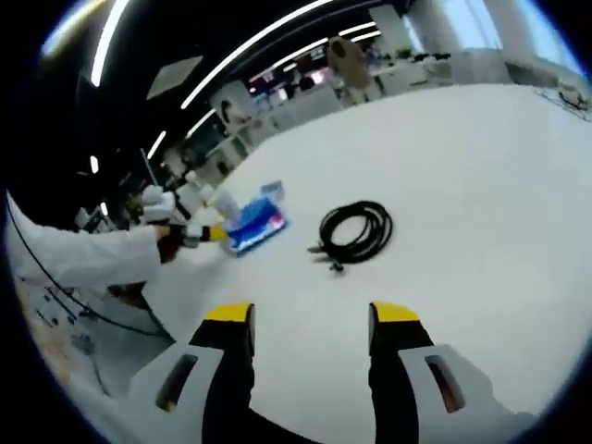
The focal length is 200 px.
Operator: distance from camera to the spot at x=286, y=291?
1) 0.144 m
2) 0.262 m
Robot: 2
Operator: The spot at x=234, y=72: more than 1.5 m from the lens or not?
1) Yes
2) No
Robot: 1
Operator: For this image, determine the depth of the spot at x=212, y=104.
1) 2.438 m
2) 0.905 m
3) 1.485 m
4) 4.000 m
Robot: 4
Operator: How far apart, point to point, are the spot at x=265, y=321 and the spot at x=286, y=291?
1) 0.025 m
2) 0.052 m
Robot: 2
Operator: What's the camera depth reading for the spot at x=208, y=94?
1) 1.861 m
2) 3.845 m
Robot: 2
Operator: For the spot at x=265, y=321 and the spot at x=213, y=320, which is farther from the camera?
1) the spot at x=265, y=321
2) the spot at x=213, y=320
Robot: 1
